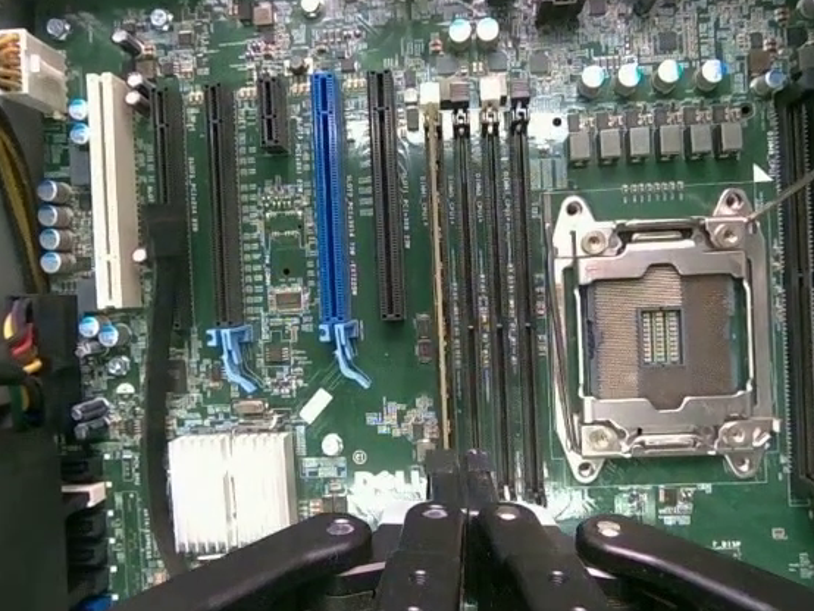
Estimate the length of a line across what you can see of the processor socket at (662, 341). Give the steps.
Real span ≈ 8.3 cm
Opposite edges: (658, 220), (667, 454)
Apparent span = √((667 - 658)² + (454 - 220)²) = 234 px
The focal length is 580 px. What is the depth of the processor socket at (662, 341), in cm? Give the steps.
Depth = focal length × real span / apparent span = 580 × 8.3 / 234 = 20.6 cm
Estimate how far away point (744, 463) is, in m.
0.21
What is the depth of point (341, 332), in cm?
20.5
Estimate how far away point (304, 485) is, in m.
0.22
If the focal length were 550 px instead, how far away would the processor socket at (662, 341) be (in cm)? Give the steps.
Depth = focal length × real span / apparent span = 550 × 8.3 / 234 = 19.5 cm
